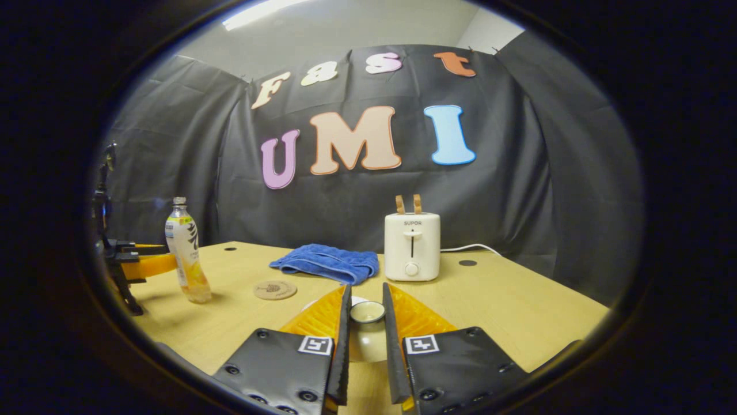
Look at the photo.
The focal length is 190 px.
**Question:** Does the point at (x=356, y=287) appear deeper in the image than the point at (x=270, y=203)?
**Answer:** No.

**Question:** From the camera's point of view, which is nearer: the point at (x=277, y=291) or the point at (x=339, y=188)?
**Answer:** The point at (x=277, y=291).

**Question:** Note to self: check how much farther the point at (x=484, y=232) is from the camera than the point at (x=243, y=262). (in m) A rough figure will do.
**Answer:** 0.12 m.

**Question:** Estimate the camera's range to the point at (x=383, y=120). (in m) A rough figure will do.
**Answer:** 0.69 m.

